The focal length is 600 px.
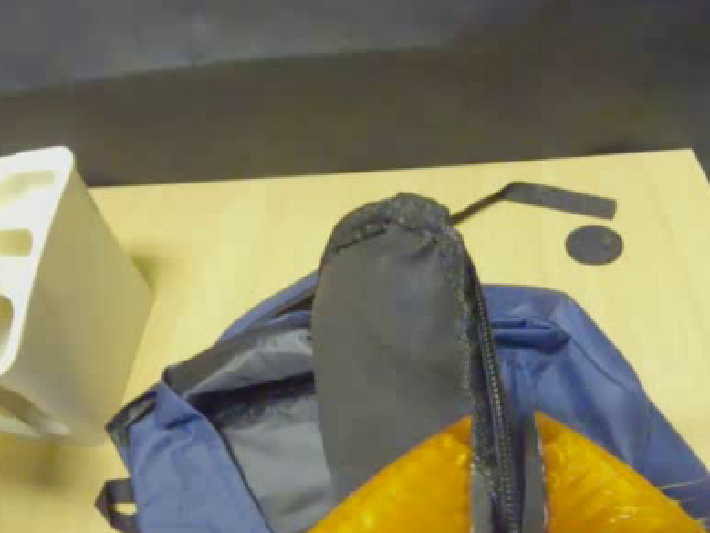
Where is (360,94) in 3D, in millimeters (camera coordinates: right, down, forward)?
(1, -202, 604)

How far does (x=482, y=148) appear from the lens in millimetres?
643

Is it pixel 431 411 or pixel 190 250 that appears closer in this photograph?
pixel 431 411

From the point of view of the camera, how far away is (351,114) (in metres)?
0.632

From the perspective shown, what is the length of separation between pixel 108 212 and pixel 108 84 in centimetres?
20.8

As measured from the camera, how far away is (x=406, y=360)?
0.176 meters

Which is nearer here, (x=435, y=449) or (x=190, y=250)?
(x=435, y=449)

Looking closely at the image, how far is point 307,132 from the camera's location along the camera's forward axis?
2.190 ft

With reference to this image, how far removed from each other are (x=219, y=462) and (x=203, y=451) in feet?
0.063

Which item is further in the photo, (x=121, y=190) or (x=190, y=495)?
(x=121, y=190)

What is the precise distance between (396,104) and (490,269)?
21.9 centimetres

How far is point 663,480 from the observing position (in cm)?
32.1

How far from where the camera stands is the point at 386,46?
548 mm

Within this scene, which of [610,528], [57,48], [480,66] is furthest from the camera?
[57,48]

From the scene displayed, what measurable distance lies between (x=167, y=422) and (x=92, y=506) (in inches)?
5.50

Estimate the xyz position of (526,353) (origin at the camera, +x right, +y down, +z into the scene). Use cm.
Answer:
(12.8, 7.6, 44.2)

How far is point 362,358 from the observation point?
0.625 feet

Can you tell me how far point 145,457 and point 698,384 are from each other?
445 mm

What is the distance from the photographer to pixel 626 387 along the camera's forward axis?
0.372m

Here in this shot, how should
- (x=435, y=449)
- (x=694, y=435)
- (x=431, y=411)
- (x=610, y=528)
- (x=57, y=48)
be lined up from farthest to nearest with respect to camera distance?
(x=57, y=48) → (x=694, y=435) → (x=431, y=411) → (x=435, y=449) → (x=610, y=528)

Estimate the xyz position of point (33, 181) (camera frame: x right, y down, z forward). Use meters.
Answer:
(-0.316, -0.080, 0.516)

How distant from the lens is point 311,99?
0.623 meters

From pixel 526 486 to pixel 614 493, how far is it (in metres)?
0.018
